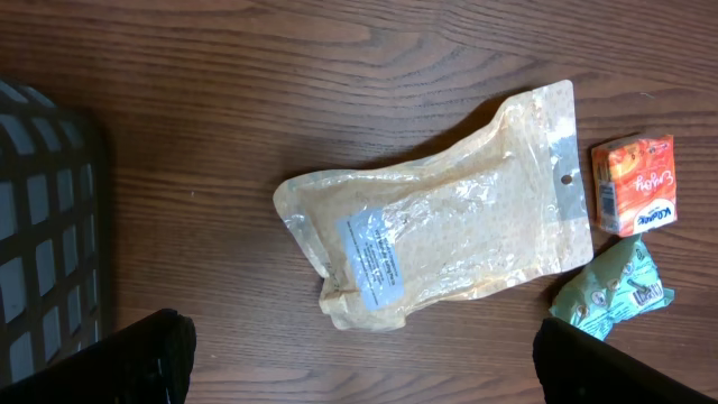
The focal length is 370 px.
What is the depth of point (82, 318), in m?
0.225
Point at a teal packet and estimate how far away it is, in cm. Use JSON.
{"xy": [617, 291], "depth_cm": 29.8}
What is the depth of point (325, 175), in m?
0.255
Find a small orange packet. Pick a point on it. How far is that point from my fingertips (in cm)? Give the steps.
Where the fingertips would meet: pixel (356, 331), depth ≈ 9.5 cm
Small orange packet: pixel (634, 164), depth ≈ 28.0 cm
Ahead = object depth - fingertip depth = 28.0 - 9.5 = 18.5 cm
Right of the fingertips ≈ 21.4 cm
Down from the fingertips ≈ -6.4 cm
Total distance = √(ahead² + right² + down²) = √(18.5² + 21.4² + (-6.4)²) = 29.0 cm
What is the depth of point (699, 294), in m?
0.352
